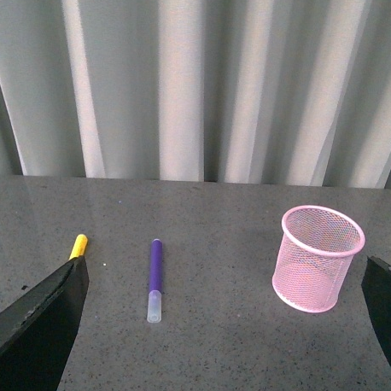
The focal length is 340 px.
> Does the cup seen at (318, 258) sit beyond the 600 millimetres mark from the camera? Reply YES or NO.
NO
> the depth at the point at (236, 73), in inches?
22.6 inches
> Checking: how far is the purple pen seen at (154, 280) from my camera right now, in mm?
424 millimetres
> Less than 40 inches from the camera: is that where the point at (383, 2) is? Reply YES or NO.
YES
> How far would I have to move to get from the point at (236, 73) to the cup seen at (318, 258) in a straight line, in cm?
35.3 centimetres
